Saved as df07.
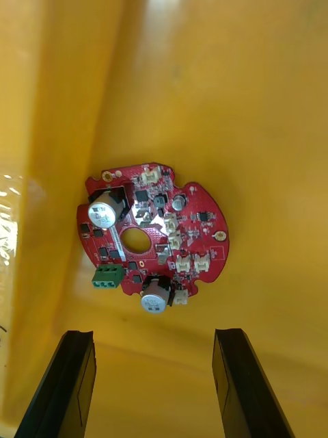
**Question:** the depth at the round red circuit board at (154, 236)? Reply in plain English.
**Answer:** The distance from the camera to the round red circuit board at (154, 236) comes out to 15.6 cm.

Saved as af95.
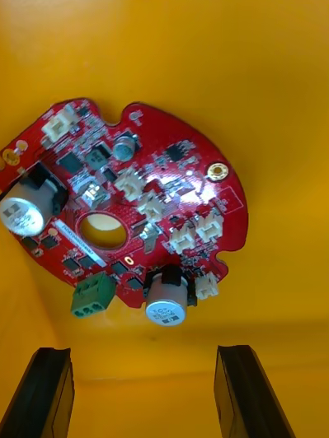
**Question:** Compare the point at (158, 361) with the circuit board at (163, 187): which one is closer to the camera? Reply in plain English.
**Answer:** Comparing the point at (158, 361) and the circuit board at (163, 187), the smaller distance from the camera belongs to the circuit board at (163, 187).

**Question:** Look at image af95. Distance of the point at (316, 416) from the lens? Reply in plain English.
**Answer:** In camera coordinates, the point at (316, 416) has a depth of 17.4 cm.

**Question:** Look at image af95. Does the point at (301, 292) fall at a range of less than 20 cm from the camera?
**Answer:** yes

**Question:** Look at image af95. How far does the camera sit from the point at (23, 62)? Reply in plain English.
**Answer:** Seen from the camera, the point at (23, 62) lies at a depth of 9.7 cm.

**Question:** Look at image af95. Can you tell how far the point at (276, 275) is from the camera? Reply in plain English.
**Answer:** The camera sees the point at (276, 275) at a depth of 15.0 cm.

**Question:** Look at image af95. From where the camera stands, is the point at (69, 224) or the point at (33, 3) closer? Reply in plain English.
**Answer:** The point at (69, 224) and the point at (33, 3) differ in depth, and the closer of them is the point at (33, 3).

